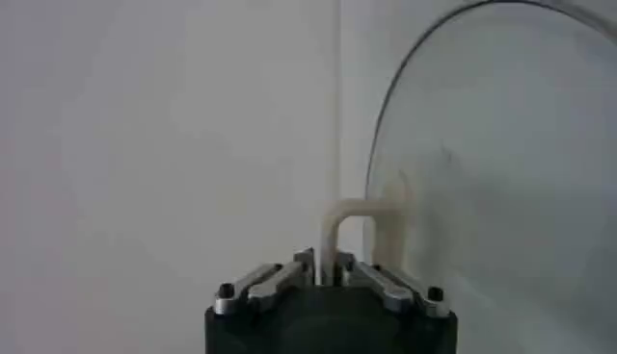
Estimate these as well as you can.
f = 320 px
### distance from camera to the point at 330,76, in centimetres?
approx. 43.4 centimetres

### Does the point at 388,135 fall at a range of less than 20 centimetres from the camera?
no

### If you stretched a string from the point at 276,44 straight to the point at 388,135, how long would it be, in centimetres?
approx. 22.5 centimetres

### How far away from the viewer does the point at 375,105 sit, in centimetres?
approx. 30.7 centimetres

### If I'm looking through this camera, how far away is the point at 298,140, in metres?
approx. 0.453 metres

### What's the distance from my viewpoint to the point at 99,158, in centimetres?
approx. 42.5 centimetres

